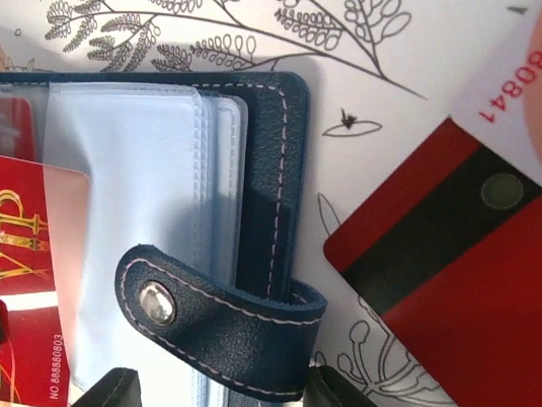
[request] If a crop mistakenly cut the red vip card @ 505,289 out of the photo, which half was removed, left or right?
[A] left [B] right
[reply] [B]
[request] To come at the red vip card @ 505,289 from its side facing away from the gripper, should you approach it from its left or right, in the camera's view?
[A] right [B] left
[reply] [A]
